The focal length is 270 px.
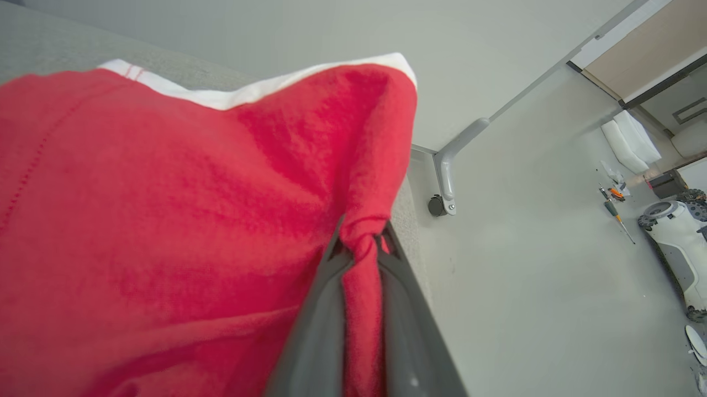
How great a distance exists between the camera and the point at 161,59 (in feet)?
0.736

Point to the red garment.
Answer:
(166, 221)

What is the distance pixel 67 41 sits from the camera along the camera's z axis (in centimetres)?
18.6
